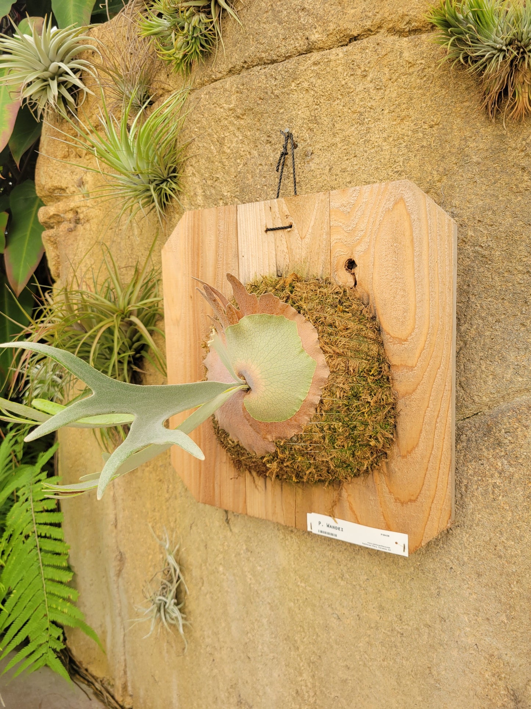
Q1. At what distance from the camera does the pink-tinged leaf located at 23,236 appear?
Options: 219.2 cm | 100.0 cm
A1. 100.0 cm

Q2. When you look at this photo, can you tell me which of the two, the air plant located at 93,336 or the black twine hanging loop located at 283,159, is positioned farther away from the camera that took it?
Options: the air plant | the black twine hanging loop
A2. the air plant

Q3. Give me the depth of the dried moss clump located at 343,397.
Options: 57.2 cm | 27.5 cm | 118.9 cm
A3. 57.2 cm

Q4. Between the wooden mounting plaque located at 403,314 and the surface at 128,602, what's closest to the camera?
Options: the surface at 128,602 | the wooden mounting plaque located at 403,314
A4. the wooden mounting plaque located at 403,314

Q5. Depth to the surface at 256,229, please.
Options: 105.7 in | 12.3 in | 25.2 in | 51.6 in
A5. 25.2 in

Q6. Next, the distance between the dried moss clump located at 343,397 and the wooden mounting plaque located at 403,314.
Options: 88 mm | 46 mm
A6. 88 mm

